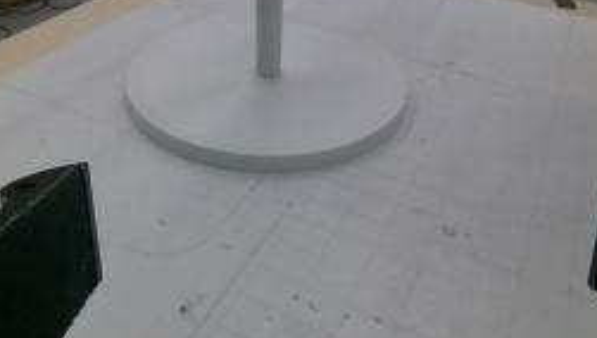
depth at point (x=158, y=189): 302 millimetres
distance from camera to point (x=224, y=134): 327 millimetres
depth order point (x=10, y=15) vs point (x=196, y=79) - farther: point (x=10, y=15)
